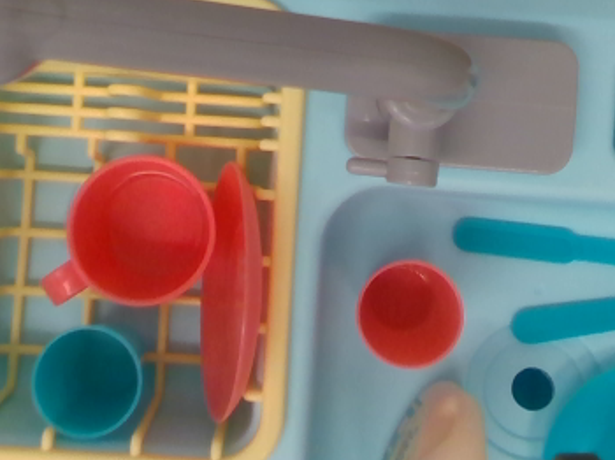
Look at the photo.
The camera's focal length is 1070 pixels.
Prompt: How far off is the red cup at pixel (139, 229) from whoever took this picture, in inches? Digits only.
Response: 18.0

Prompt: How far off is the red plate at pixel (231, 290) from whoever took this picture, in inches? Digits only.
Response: 16.0

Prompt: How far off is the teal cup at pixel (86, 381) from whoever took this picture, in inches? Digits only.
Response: 17.4

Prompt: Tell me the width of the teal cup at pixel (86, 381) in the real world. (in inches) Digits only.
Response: 1.7

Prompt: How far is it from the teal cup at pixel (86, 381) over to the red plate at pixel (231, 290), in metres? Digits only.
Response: 0.084

